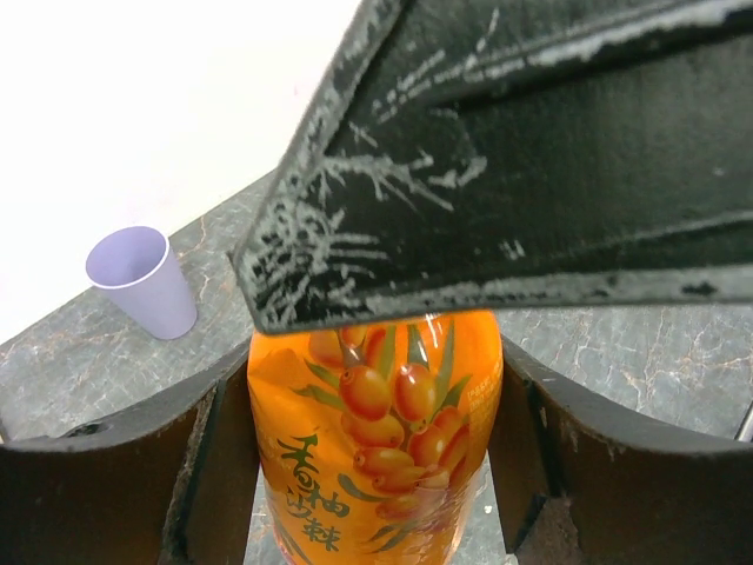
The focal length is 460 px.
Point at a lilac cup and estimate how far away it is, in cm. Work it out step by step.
Pixel: (132, 265)
Opposite edges: (103, 238), (196, 318)
Span in pixels = √((196 - 103)² + (318 - 238)²) = 123 px
Actual span ≈ 13.8 cm
Depth = focal length × actual span / span in pixels = 460 × 13.8 / 123 = 51.6 cm
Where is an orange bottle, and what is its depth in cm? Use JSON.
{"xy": [374, 414], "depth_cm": 9.2}
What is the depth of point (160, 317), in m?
0.520
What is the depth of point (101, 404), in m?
0.516
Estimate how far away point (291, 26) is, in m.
0.677
